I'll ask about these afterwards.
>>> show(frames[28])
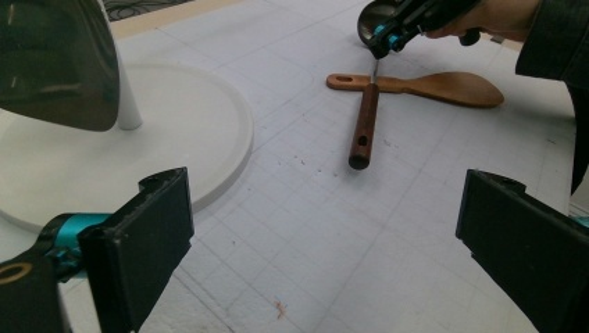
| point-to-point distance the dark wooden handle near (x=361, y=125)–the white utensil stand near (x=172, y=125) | 17.0 centimetres. |
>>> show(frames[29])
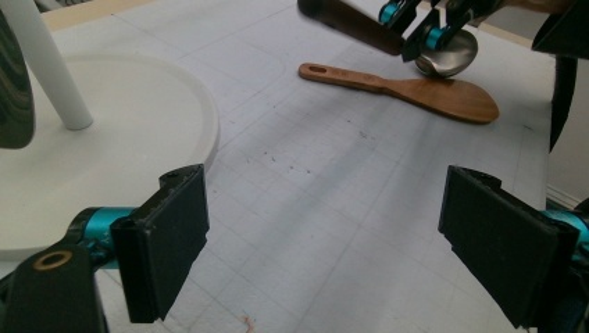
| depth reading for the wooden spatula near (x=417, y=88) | 34.0 centimetres. |
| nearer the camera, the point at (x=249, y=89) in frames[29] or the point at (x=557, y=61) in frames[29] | The point at (x=249, y=89) in frames[29]. |
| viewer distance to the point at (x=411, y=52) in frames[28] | 44.8 centimetres. |
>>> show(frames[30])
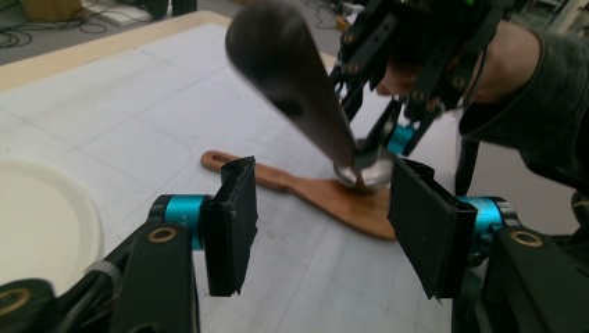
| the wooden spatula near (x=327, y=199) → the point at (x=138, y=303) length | 26.2 centimetres. |
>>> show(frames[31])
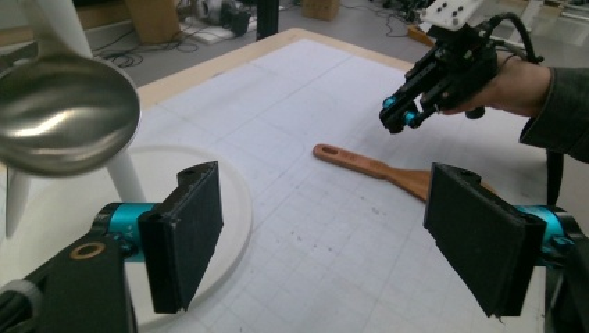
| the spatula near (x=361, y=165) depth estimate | 36.4 centimetres. |
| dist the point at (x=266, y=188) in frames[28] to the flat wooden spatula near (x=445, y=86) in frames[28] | 27.5 centimetres. |
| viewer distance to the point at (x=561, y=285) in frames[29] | 6.5 centimetres. |
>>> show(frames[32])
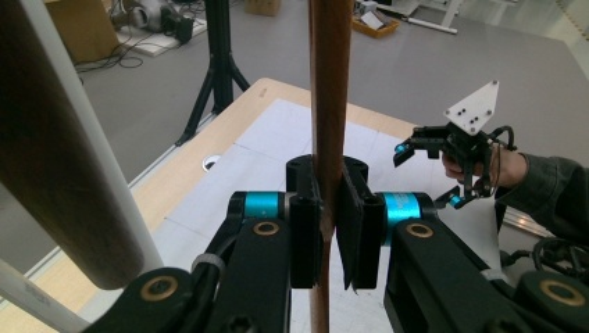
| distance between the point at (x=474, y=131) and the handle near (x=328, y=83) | 38.0 centimetres. |
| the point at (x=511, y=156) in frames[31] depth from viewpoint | 42.3 centimetres. |
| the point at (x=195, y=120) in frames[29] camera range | 25.2 centimetres. |
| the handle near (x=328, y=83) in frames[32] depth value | 7.3 centimetres. |
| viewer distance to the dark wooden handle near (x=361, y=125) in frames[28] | 28.1 centimetres. |
